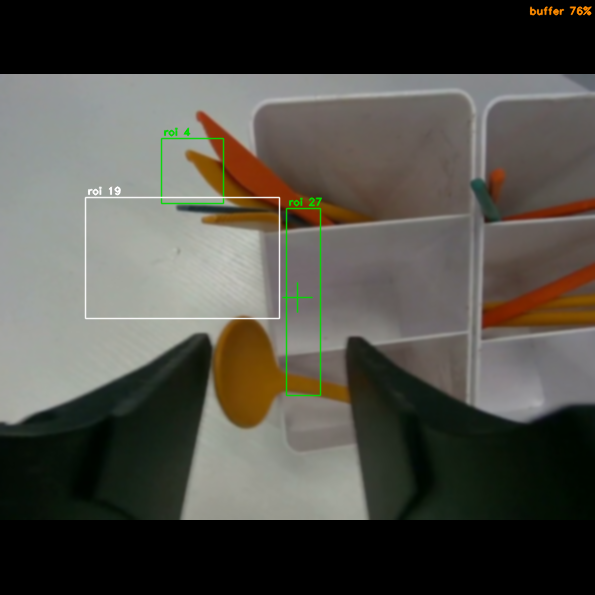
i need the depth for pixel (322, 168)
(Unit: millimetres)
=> 204 mm
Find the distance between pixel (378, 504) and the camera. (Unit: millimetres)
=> 97 mm
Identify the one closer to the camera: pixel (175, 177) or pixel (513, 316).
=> Pixel (513, 316)
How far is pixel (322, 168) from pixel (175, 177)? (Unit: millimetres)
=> 136 mm
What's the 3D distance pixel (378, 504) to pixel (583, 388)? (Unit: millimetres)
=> 209 mm
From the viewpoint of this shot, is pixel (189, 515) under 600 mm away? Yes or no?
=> Yes
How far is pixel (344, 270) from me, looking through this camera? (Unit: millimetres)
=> 239 mm
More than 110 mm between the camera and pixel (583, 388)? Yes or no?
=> Yes
